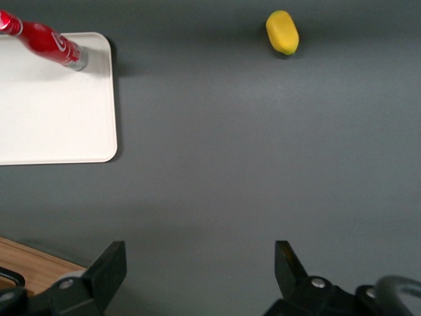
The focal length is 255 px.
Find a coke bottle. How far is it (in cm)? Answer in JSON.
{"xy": [43, 43], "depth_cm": 40.8}
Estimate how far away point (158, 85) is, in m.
0.53
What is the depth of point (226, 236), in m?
0.57
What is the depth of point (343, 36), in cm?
52.3
